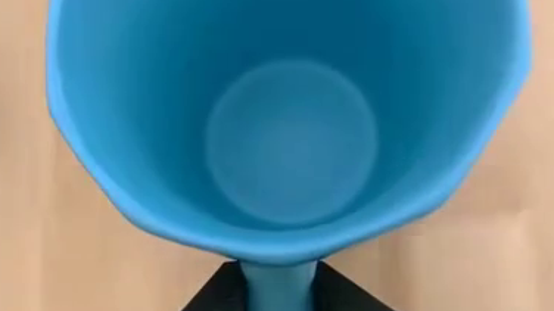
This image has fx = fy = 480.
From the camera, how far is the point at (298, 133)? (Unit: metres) 0.142 metres, roughly.
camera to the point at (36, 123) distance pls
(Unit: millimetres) 211 millimetres or so.
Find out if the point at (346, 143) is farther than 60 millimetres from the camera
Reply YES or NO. YES
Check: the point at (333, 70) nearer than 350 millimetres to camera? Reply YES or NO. YES
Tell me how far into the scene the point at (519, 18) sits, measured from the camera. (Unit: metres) 0.084 metres, roughly.
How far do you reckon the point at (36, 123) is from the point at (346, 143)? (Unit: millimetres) About 148 millimetres apart.
